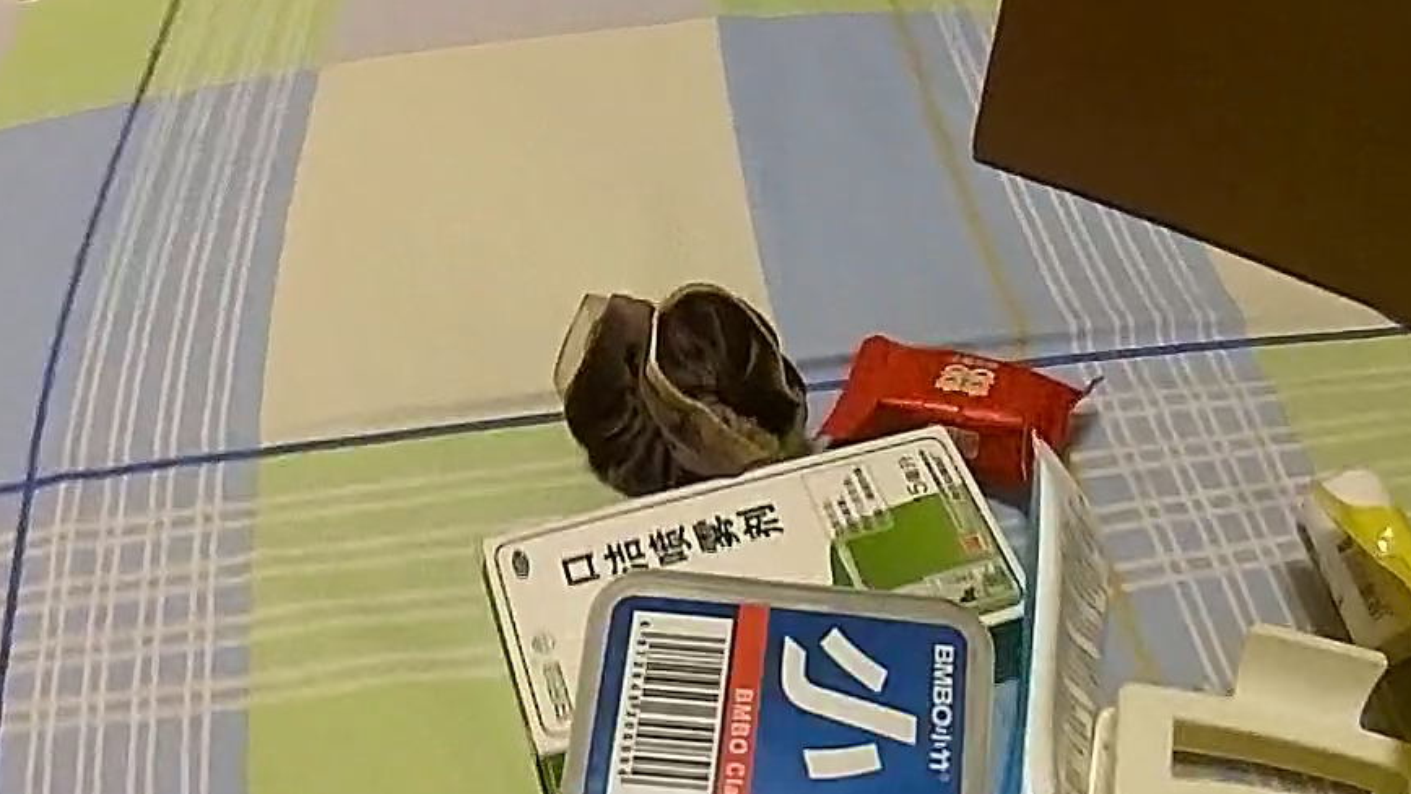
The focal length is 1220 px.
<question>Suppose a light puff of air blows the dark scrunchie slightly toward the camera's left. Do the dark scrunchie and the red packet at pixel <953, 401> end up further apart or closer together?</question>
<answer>Further apart</answer>
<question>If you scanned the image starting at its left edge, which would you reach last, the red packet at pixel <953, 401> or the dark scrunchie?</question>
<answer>The red packet</answer>
